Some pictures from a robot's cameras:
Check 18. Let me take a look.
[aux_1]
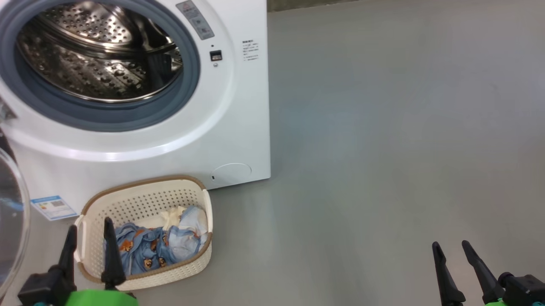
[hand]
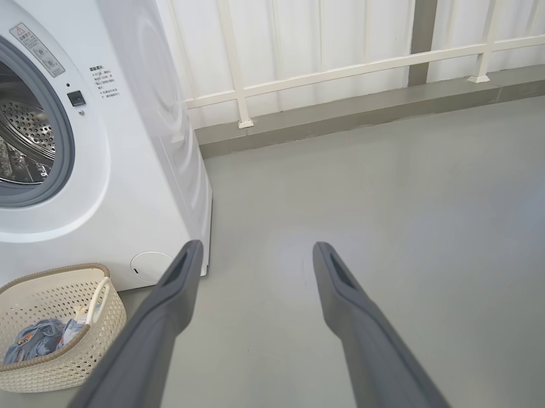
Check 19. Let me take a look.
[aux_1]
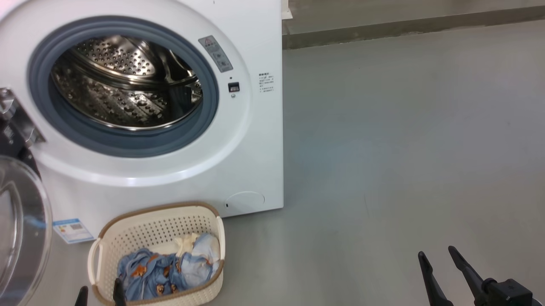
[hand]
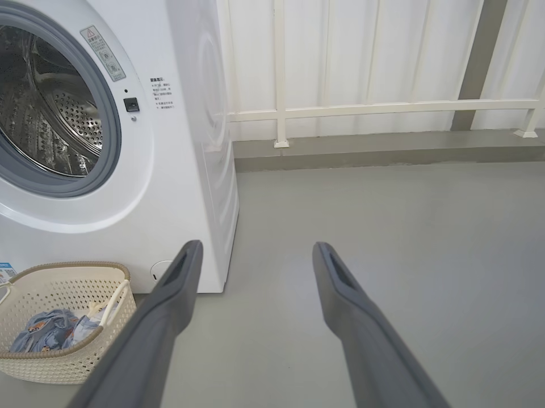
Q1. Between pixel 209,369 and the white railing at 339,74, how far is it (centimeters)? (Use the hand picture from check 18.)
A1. 114.2

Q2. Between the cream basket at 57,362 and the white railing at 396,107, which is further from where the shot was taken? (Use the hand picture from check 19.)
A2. white railing

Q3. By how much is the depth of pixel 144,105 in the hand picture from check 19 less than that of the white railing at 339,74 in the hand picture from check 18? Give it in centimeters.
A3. 75.0

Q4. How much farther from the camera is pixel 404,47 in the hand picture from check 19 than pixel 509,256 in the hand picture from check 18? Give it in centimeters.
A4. 49.5

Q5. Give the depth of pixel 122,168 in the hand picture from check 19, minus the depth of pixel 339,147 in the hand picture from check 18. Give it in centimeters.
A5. -64.0

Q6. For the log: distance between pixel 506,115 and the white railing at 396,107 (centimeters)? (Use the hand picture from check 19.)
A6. 50.9

